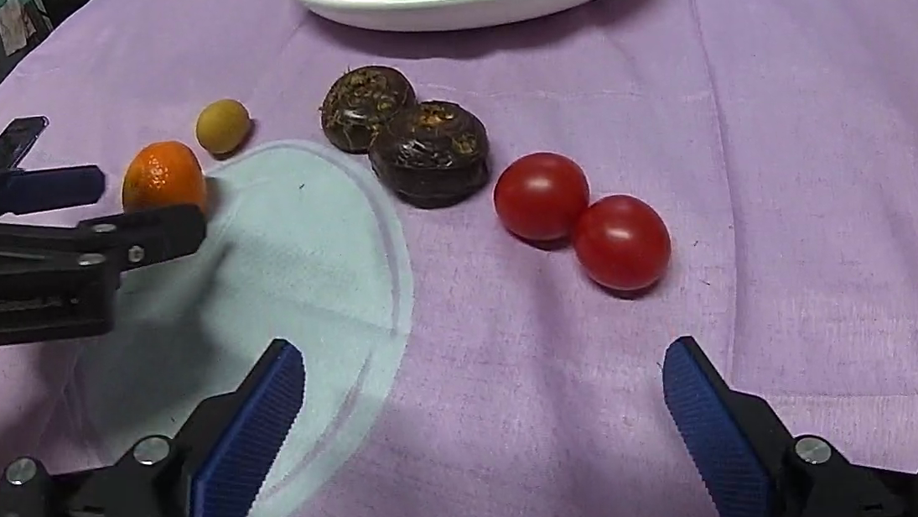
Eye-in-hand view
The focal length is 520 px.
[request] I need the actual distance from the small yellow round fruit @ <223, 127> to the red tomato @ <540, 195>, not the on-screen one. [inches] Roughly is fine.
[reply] about 6 in
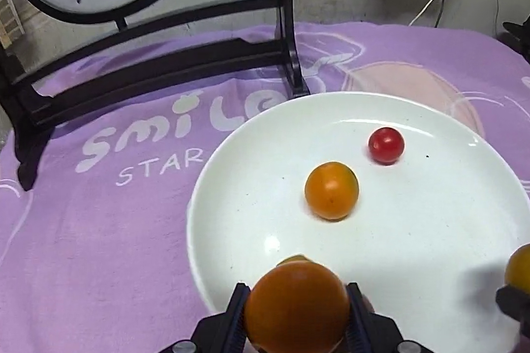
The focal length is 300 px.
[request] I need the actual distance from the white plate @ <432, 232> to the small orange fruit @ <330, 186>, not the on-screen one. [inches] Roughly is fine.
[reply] about 3 in
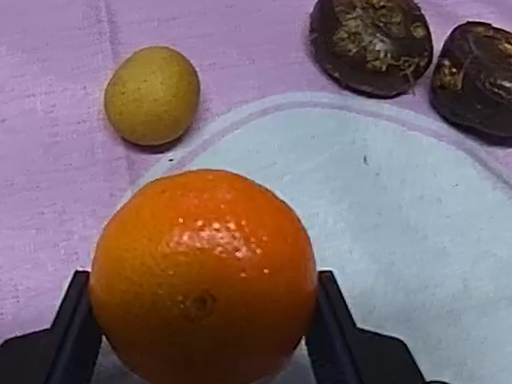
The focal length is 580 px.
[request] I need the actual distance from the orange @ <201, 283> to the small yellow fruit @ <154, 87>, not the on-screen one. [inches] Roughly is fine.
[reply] about 3 in
